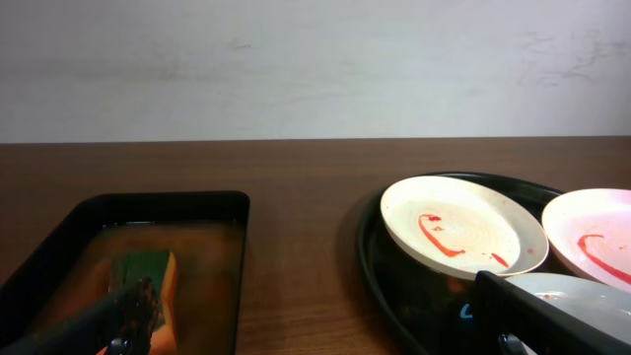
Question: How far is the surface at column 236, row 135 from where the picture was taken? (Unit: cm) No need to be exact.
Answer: Looks like 60 cm.

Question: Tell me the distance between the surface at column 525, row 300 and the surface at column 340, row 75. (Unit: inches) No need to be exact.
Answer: About 21 in apart.

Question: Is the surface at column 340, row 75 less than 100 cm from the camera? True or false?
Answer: True.

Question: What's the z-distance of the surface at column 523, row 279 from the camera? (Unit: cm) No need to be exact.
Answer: It's about 30 cm away.

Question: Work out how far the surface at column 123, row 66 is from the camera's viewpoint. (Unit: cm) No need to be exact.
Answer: About 52 cm.

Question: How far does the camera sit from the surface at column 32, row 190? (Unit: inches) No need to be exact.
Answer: The depth is 17 in.

